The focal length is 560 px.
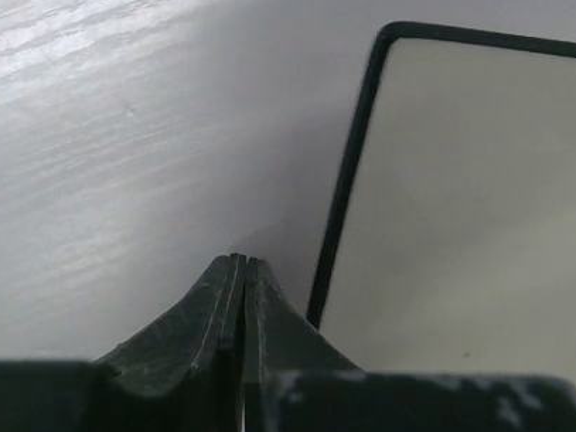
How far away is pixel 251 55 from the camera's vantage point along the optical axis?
0.133 m

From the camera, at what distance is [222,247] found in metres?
0.148

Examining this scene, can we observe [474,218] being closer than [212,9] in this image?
No

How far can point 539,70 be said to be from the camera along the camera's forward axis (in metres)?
0.139

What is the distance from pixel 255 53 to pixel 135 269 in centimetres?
6.5

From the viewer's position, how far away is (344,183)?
0.475 feet

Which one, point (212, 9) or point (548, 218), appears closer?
point (212, 9)

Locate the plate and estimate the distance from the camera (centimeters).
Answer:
(541,228), 15.2 centimeters

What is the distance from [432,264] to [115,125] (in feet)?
0.300

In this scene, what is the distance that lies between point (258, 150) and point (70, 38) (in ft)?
0.173

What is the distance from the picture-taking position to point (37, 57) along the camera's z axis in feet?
0.426

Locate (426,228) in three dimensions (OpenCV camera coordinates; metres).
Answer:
(0.037, 0.003, 0.150)

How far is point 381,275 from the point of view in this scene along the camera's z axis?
6.03 inches

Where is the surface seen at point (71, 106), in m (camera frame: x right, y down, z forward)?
(-0.054, -0.027, 0.134)

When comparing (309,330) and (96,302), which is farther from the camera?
(96,302)

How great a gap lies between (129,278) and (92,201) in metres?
0.023

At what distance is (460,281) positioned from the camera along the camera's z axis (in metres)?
0.155

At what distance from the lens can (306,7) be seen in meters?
0.131
